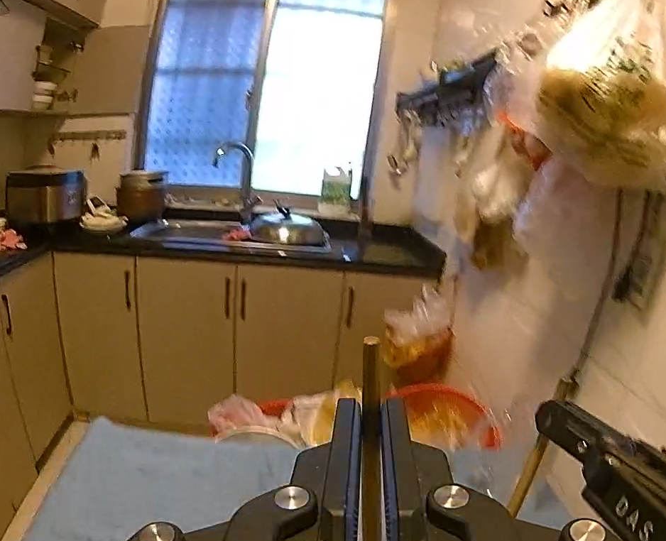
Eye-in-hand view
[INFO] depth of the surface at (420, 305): 1.29 m.
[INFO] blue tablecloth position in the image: (140, 485)
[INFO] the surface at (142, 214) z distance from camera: 1.68 m.
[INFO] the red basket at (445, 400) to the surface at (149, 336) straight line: 1.07 m.
